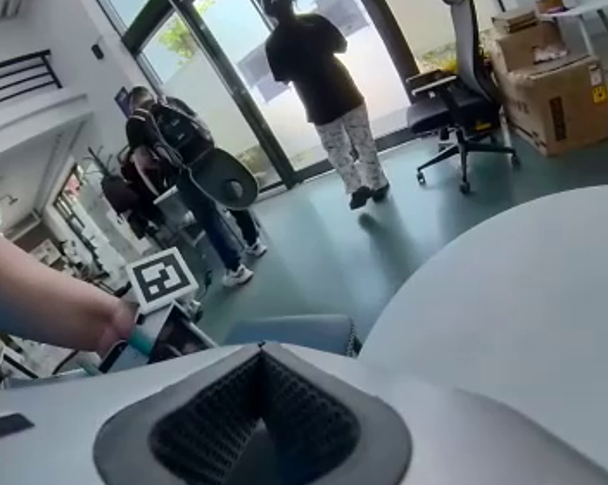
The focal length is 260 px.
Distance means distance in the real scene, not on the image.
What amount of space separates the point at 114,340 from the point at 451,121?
171.5 cm

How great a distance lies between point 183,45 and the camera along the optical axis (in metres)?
2.286

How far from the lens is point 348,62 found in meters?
2.131

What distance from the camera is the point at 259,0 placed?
1.866 m

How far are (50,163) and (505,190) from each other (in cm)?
668.5

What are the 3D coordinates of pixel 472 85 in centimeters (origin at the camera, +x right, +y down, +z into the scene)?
(103.0, -89.3, 128.5)

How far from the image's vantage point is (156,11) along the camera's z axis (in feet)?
6.508

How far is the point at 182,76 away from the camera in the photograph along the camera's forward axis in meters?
2.544

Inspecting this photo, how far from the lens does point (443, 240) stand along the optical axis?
1296 millimetres

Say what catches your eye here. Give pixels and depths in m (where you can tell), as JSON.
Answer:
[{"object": "office chair", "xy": [467, 114], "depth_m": 1.279}, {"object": "person", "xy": [320, 106]}]

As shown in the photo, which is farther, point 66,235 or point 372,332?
point 66,235

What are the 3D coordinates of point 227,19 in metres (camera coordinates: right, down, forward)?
(-0.714, -2.278, 2.039)

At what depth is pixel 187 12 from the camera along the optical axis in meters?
1.998

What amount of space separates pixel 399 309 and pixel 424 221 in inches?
53.30

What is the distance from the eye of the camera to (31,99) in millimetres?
1909

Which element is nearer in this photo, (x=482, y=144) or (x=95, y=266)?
(x=482, y=144)

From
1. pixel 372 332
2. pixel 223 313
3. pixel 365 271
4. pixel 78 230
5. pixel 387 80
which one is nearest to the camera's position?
pixel 372 332

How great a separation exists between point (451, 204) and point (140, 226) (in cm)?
321.2
